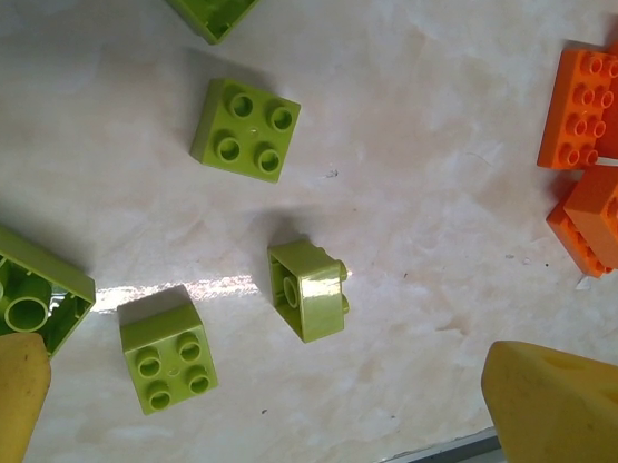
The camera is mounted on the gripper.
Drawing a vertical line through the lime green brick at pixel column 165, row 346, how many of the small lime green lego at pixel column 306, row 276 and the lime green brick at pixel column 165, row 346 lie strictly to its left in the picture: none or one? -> none
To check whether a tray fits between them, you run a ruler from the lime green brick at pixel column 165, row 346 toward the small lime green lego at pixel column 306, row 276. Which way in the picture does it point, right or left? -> right
